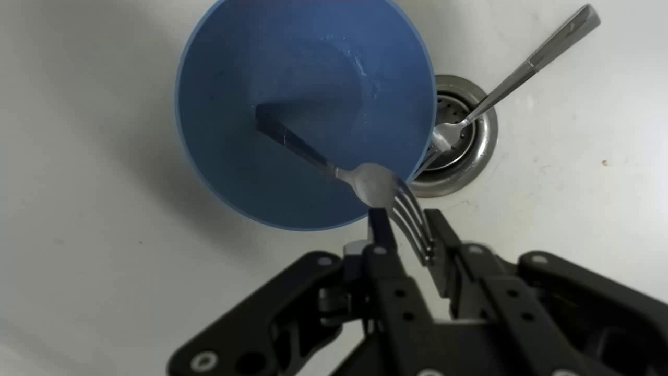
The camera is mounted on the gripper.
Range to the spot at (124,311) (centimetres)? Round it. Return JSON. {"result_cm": 22}
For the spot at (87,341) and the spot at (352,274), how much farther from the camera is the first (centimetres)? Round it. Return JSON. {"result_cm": 7}
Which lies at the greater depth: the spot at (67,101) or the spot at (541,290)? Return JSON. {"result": "spot at (67,101)"}
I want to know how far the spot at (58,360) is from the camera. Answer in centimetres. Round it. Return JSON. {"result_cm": 18}
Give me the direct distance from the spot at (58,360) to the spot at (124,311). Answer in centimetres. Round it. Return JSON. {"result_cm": 4}
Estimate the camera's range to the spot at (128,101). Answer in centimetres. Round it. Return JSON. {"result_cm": 28}
